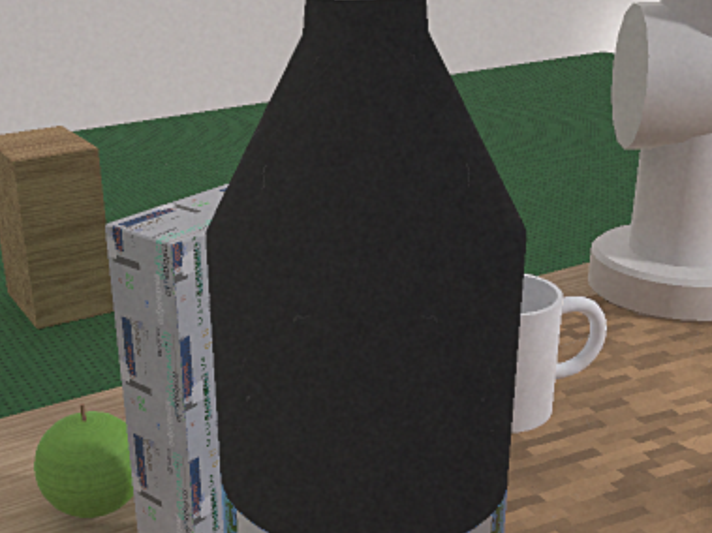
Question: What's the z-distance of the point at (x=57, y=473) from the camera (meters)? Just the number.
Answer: 0.512

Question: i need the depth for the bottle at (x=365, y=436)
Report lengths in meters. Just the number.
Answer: 0.256

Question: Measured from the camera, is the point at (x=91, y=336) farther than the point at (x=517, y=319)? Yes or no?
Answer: Yes

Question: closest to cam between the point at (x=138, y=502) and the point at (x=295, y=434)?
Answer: point at (x=295, y=434)

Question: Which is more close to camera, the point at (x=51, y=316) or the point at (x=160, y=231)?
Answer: point at (x=160, y=231)

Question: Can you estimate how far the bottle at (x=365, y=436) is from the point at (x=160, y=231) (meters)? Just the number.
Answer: 0.166

